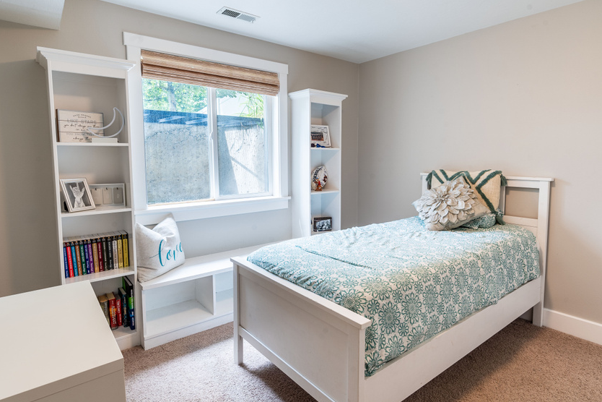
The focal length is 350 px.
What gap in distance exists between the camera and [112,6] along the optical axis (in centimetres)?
249

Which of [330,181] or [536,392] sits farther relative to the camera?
[330,181]

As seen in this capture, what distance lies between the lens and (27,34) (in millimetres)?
2253

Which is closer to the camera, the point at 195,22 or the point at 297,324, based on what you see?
the point at 297,324

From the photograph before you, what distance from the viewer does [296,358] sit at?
178cm

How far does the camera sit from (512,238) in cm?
237

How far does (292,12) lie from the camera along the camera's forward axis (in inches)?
101

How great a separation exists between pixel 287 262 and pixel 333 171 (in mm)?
1876

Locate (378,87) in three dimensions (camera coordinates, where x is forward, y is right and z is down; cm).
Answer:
(378, 87, -126)

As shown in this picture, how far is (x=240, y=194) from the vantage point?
3.32 m

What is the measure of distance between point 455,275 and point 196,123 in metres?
2.33

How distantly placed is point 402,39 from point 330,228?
6.44ft

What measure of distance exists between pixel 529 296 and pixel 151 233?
276 cm

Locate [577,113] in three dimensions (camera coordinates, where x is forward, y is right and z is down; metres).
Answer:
(2.37, 1.99, -0.63)

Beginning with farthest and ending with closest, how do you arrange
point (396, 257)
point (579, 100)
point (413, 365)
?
1. point (579, 100)
2. point (396, 257)
3. point (413, 365)

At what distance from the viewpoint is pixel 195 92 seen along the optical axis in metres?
2.98

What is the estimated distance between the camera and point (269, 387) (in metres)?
2.09

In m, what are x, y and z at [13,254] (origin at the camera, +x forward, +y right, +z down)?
(2.37, -1.83, 0.34)

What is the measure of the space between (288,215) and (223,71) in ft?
4.93

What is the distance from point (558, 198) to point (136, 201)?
3.19 meters

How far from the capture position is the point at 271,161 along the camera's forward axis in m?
3.47

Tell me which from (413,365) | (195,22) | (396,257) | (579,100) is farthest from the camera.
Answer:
(195,22)

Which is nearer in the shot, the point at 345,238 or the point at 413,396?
the point at 413,396
